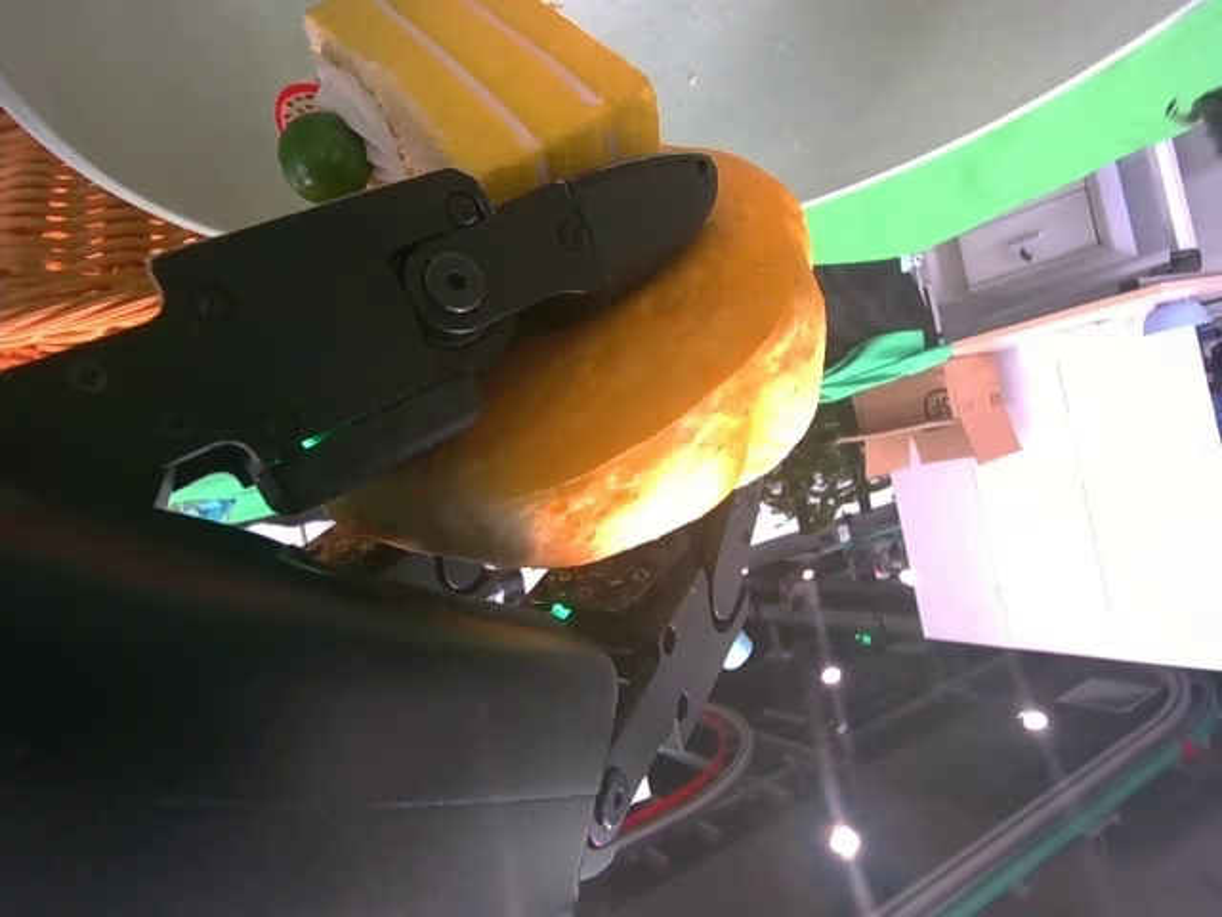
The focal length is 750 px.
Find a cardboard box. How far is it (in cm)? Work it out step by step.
Position in the image: (948, 409)
Edges: (845, 442), (1002, 401)
Apparent span = sqrt((1002 - 845)^2 + (442 - 401)^2) = 162 px
Actual span: about 51.8 cm
Distance from the camera = focal length * actual span / apparent span = 750 * 51.8 / 162 = 239.8 cm
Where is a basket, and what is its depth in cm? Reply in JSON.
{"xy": [79, 243], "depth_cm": 21.1}
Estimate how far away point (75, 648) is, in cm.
5.3
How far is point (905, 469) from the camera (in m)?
2.75
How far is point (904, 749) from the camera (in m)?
5.01
